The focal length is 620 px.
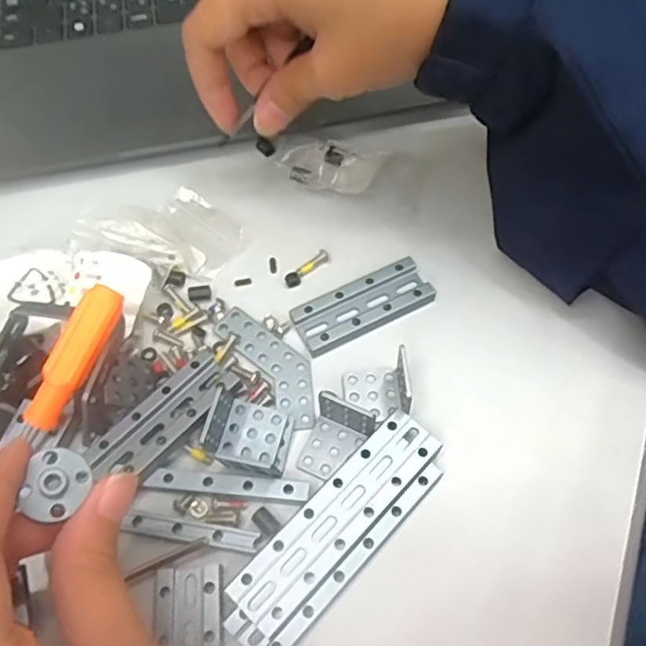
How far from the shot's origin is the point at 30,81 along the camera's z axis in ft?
1.159

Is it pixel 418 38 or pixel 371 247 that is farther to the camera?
pixel 371 247

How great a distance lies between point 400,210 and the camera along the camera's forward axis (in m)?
0.304

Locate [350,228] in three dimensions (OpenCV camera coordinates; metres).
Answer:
(0.013, -0.047, 0.306)

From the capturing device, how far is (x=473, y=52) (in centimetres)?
21.5

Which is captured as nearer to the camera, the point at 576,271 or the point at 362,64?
the point at 362,64

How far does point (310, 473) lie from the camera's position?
0.249 meters

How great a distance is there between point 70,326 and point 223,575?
11.1cm

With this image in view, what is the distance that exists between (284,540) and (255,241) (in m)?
0.145

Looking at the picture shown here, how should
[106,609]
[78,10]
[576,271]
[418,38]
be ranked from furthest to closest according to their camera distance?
[78,10], [576,271], [418,38], [106,609]

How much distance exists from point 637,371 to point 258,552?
0.582ft

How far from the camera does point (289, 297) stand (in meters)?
0.291

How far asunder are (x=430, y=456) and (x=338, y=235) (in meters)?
0.120

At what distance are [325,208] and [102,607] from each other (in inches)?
8.15

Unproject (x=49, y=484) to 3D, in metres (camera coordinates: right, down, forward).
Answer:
(-0.079, 0.047, 0.179)

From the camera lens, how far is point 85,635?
155 mm

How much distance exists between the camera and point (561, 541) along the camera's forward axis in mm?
238

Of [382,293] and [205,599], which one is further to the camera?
[382,293]

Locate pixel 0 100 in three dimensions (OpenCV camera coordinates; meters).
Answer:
(-0.181, -0.125, 0.345)

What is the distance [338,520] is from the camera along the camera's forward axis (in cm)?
23.0

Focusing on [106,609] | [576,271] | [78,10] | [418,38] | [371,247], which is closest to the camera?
[106,609]

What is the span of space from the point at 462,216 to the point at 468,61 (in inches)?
3.70

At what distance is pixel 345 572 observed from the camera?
0.736 feet
